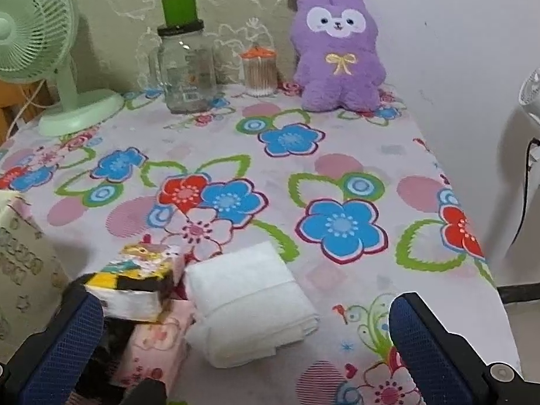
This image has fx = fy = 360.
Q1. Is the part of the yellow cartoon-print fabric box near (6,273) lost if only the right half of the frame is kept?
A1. yes

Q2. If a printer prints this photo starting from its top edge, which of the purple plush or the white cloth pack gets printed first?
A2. the purple plush

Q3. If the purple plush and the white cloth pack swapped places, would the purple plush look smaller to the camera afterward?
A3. no

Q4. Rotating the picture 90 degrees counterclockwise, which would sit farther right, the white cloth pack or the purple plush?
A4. the white cloth pack

